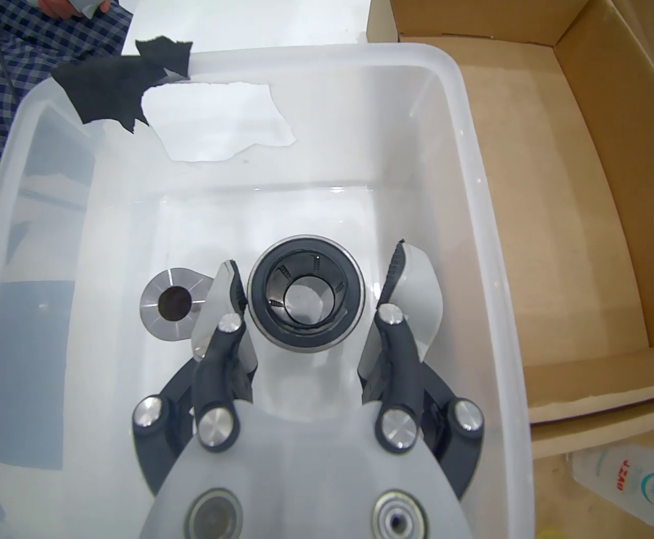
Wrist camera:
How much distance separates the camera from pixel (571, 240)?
18 cm
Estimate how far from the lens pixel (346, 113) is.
13 cm
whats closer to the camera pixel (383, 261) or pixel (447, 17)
pixel (383, 261)
